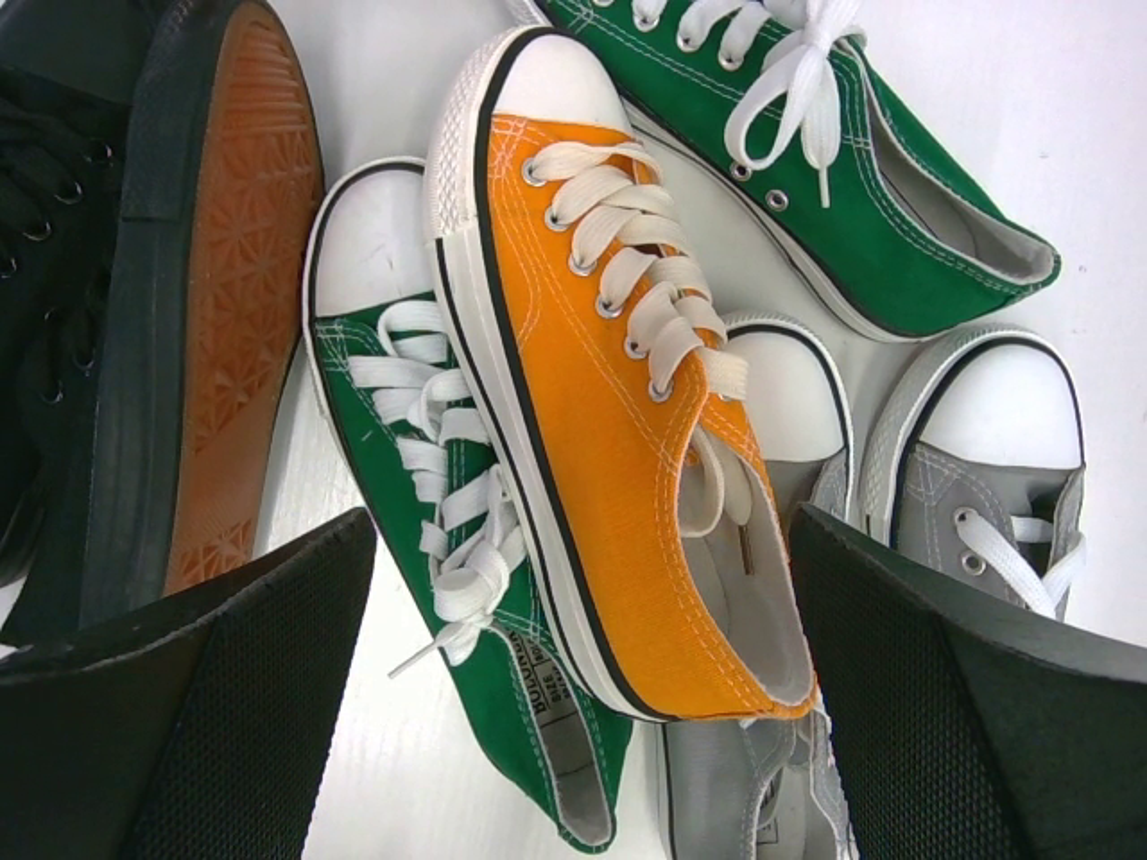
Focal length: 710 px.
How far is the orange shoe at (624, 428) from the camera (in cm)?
22.9
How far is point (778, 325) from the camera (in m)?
0.265
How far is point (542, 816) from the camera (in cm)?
30.7
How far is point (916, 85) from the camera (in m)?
0.305
